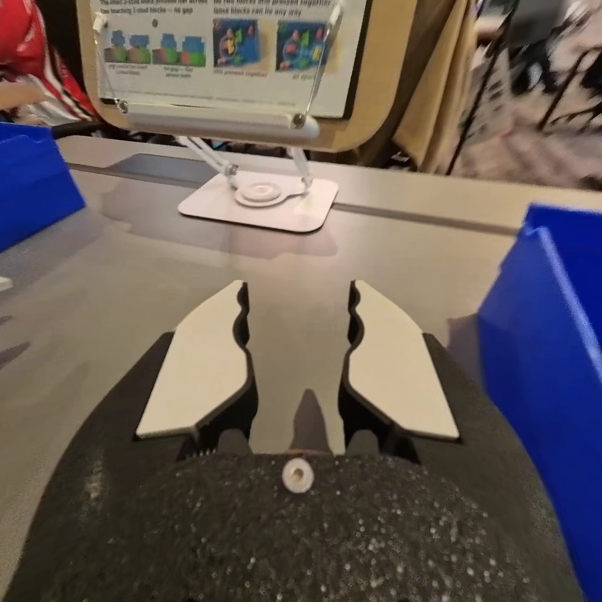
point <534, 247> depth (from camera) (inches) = 6.2
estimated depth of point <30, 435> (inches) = 6.9
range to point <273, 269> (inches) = 11.5
